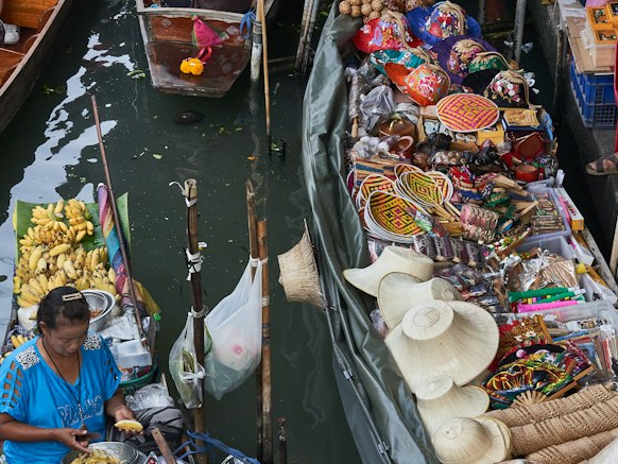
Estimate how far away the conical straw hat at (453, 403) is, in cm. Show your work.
Endpoints: (422, 421), (487, 392)
True span ~ 29.0 cm
Apparent span = sqrt((487 - 422)**2 + (421 - 392)**2) = 71 px
Focal length ~ 1430 px
Depth = focal length * true span / apparent span = 1430 * 29.0 / 71 = 584.1 cm
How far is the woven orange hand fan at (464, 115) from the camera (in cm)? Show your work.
Endpoints: (437, 112), (499, 112)
True span ~ 33.1 cm
Apparent span = 499 - 437 = 62 px
Depth = focal length * true span / apparent span = 1430 * 33.1 / 62 = 763.4 cm
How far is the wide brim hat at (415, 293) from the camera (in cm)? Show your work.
Endpoints: (381, 316), (450, 284)
True span ~ 33.6 cm
Apparent span = sqrt((450 - 381)**2 + (316 - 284)**2) = 76 px
Depth = focal length * true span / apparent span = 1430 * 33.6 / 76 = 632.2 cm
